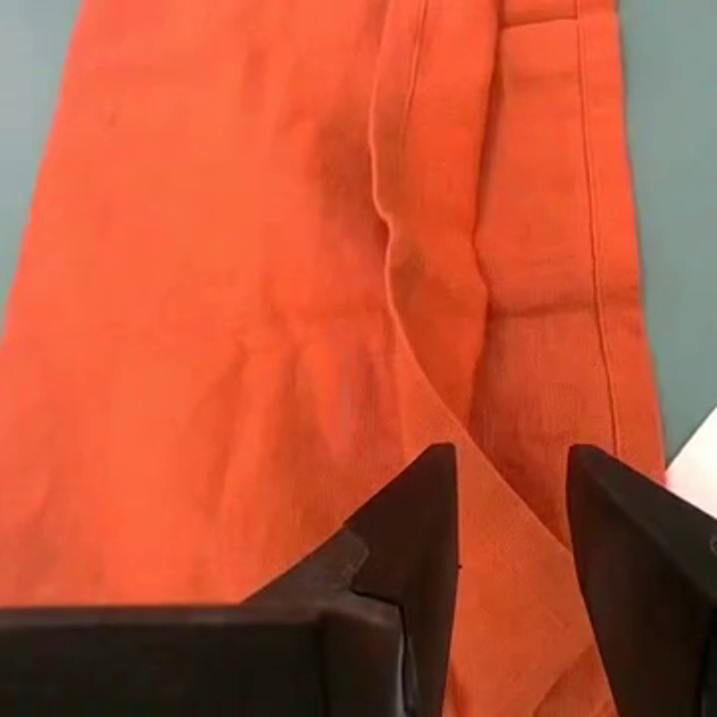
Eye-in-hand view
What three-part shift, in the hand's frame, reaches the orange cloth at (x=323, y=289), in centimetres? Just the number. Count left and up and forward as positive. 5.3, 0.5, 11.2
